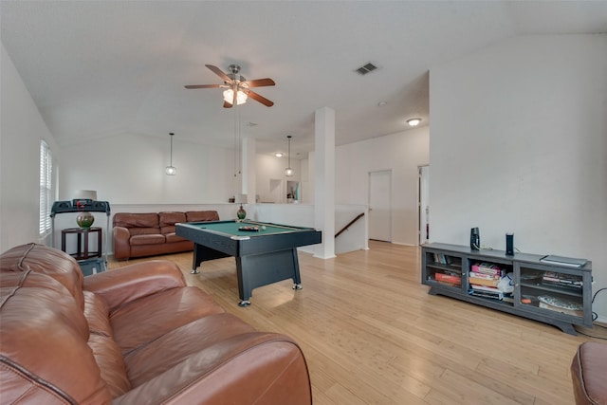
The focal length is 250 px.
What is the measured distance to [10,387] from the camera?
1.52 feet

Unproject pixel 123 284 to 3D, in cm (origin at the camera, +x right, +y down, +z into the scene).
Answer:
(-125, 57, 173)

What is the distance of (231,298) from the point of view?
2885mm

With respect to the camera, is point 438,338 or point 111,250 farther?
point 111,250

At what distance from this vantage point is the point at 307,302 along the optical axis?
9.12 feet

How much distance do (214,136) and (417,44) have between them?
18.0 feet

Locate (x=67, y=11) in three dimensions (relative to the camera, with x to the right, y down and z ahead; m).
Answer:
(-1.74, -1.41, 1.85)

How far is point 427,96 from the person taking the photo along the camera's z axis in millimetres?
4328

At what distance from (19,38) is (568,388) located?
452 centimetres

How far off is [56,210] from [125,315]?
3559 millimetres

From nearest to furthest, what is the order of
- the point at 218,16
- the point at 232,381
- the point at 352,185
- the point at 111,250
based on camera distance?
the point at 232,381, the point at 218,16, the point at 111,250, the point at 352,185

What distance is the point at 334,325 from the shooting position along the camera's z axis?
7.42 ft

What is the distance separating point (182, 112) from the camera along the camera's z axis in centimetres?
505

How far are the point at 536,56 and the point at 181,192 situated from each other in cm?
797

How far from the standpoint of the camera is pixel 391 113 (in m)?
5.08

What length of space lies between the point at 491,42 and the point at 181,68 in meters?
3.88

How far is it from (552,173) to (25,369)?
12.5ft

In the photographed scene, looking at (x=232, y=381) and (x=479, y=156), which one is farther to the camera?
(x=479, y=156)

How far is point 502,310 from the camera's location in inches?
99.4

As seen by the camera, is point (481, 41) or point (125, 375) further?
point (481, 41)

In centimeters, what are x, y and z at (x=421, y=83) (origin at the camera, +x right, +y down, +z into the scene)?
(183, -184, 388)

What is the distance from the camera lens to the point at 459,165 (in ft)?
10.5

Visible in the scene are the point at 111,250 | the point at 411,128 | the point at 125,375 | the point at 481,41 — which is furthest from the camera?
the point at 411,128
